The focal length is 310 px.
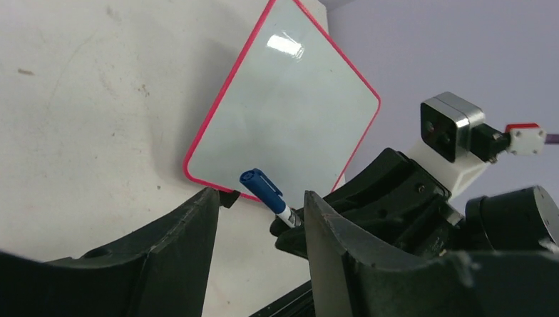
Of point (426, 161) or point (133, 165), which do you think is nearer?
point (426, 161)

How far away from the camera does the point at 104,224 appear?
1.106 feet

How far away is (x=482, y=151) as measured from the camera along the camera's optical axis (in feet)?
0.717

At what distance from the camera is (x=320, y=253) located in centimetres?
9.3

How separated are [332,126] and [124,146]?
0.349 meters

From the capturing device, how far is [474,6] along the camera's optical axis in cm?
72.5

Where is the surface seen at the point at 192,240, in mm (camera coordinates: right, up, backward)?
(-29, -27, -101)

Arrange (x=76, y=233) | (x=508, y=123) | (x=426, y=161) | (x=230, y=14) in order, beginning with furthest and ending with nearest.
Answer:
(x=508, y=123) > (x=230, y=14) > (x=76, y=233) > (x=426, y=161)

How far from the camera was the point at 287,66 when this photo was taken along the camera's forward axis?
44.1 cm

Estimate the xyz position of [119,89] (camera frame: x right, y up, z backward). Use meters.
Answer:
(-0.195, 0.084, -0.368)

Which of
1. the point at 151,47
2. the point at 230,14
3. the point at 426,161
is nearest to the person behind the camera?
the point at 426,161

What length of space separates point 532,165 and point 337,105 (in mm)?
466

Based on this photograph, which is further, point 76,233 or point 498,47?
point 498,47

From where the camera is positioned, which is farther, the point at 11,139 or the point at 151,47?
the point at 151,47

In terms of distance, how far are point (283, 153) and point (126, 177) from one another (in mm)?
240

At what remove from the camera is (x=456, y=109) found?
8.80 inches

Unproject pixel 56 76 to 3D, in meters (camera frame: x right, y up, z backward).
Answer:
(-0.235, 0.086, -0.315)

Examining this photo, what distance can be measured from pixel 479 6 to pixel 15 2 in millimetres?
859

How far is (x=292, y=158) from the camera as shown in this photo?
527mm

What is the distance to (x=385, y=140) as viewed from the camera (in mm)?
850

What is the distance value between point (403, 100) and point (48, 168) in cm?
78.2

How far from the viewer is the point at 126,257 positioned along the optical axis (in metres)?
0.067

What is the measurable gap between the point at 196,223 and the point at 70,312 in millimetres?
59
